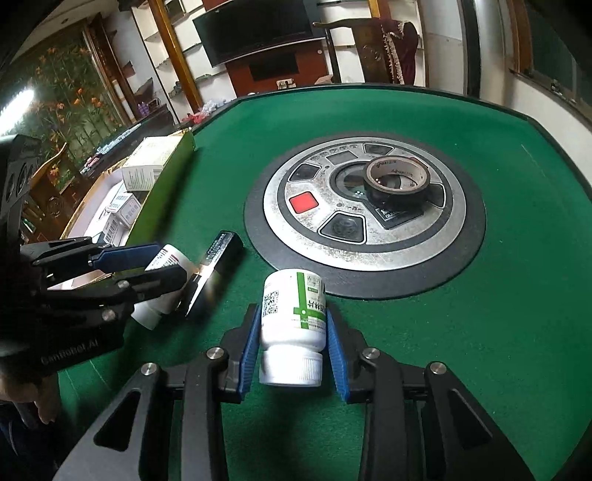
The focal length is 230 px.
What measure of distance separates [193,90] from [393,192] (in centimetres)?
303.8

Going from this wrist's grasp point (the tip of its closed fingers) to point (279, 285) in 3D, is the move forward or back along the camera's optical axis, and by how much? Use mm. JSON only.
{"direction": "back", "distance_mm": 20}

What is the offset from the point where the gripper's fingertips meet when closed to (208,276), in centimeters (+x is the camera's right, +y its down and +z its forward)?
(-6.0, -1.8, 2.1)

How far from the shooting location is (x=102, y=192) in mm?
344

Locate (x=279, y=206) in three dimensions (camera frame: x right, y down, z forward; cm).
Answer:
(-1.2, -4.0, 20.5)

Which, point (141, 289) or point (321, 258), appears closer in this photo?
point (141, 289)

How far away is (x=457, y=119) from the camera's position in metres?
0.264

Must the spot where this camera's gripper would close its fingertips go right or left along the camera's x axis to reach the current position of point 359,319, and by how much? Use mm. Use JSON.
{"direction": "right", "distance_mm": 38}

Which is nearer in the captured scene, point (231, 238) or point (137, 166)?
point (231, 238)

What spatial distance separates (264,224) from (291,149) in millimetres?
134

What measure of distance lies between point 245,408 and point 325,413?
0.149 feet

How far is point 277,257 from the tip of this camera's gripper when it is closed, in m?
0.053

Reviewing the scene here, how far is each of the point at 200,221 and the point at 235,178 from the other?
71mm

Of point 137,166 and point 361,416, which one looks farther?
point 137,166

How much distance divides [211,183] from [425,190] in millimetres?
242

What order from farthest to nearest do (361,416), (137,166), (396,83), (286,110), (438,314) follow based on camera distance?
(396,83) > (286,110) > (137,166) > (438,314) > (361,416)

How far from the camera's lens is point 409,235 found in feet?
0.501

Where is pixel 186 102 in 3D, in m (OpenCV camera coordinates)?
(-1.383, -1.921, 2.262)

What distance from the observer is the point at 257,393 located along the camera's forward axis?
11.2cm

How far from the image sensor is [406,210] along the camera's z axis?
16.7 centimetres

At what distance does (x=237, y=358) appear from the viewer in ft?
0.252

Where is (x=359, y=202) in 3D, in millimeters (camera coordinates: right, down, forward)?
(56, -41, 184)

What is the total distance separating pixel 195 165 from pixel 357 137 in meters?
0.248

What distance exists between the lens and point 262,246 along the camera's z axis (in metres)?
0.181

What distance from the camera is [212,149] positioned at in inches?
13.87

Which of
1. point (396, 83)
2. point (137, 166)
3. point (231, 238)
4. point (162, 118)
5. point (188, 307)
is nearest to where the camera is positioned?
point (188, 307)

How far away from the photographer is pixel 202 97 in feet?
7.395
